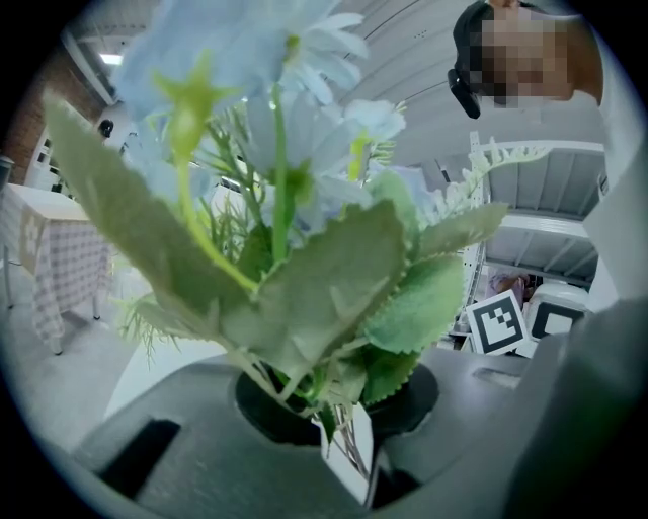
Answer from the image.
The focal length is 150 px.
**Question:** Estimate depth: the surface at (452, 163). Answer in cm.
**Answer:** 343.9 centimeters

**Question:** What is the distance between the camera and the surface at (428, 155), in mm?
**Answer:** 1493 millimeters

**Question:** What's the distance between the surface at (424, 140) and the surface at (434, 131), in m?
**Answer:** 0.171 meters

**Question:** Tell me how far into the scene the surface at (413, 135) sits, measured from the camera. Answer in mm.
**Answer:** 1440 millimeters

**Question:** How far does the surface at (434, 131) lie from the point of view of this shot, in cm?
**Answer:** 127.0 centimeters

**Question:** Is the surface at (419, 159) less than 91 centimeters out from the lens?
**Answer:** no

